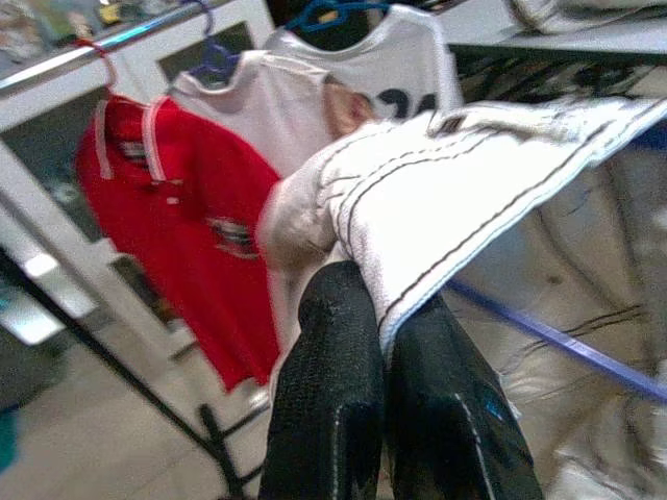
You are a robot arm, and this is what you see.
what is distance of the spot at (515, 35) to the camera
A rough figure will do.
63 centimetres
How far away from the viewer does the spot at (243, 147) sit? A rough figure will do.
54 centimetres
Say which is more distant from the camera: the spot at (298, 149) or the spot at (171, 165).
the spot at (298, 149)
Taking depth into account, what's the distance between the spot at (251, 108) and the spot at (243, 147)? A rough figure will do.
10 centimetres
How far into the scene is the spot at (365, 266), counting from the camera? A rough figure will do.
7 centimetres
